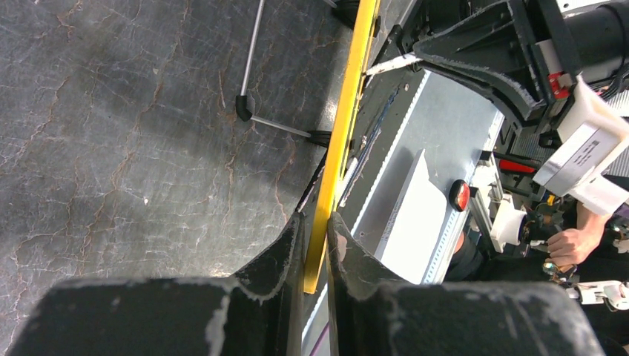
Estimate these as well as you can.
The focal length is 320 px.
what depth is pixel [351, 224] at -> 48.3cm
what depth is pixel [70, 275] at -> 23.7cm
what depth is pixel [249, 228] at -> 34.9cm
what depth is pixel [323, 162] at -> 41.3cm
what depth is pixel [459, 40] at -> 27.9cm
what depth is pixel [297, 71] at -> 35.6cm
